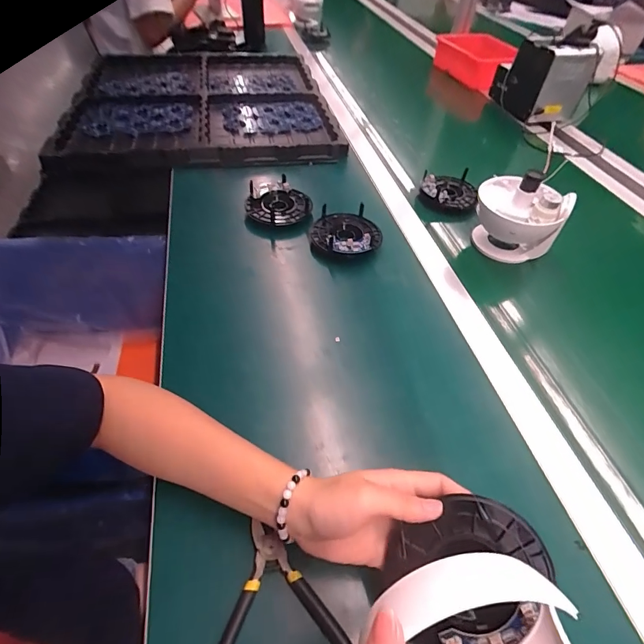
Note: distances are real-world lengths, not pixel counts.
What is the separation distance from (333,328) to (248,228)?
24.0cm

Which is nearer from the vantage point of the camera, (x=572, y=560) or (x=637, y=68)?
(x=572, y=560)

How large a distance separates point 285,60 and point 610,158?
86.8cm

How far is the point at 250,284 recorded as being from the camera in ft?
1.603

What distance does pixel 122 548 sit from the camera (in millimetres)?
731

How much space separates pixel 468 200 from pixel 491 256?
0.121m

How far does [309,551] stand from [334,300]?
28.7cm

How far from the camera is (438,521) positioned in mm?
247

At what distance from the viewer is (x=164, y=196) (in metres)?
1.134

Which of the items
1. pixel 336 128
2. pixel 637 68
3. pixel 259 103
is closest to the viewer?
pixel 336 128

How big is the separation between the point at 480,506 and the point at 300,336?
0.252 m

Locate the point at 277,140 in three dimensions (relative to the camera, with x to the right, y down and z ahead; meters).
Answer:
(-0.091, -0.371, 0.776)

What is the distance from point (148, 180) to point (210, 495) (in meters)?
1.058

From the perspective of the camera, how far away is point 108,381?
32.2 centimetres

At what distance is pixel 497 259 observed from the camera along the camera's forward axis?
23.07 inches

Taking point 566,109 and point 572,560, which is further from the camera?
point 566,109

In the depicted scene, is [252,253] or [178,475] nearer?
[178,475]

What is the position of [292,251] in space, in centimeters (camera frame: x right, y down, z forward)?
(-4.3, -10.1, 54.5)

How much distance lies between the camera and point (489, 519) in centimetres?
24.5

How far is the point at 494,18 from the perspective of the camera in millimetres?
2170

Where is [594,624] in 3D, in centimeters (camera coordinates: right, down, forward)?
(20.2, 22.4, 28.1)

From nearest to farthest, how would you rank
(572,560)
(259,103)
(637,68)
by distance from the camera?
(572,560) < (259,103) < (637,68)

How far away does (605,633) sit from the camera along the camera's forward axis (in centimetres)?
27.8
